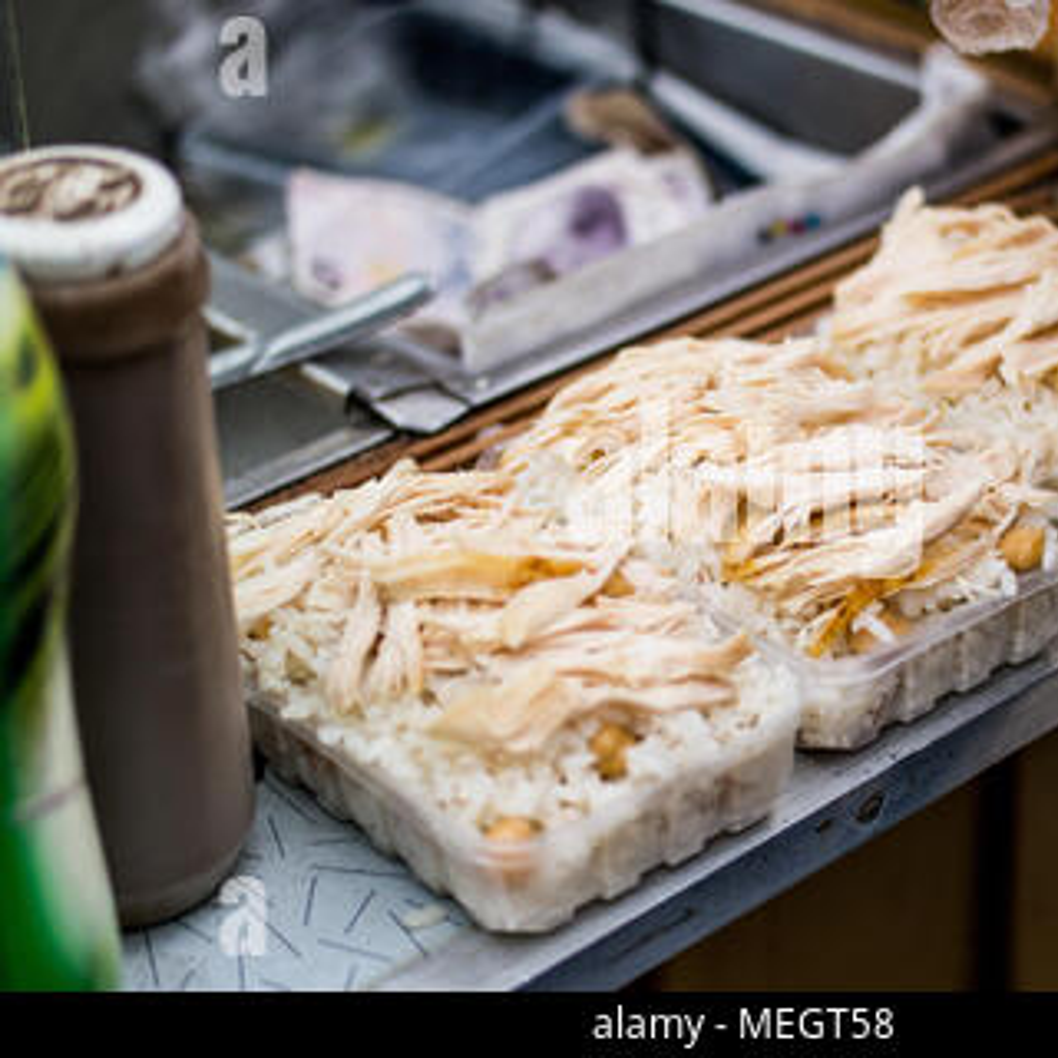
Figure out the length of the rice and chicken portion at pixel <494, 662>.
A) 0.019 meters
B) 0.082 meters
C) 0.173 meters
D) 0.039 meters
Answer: C
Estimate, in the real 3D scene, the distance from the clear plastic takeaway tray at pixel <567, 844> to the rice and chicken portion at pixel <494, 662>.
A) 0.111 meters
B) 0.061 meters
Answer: B
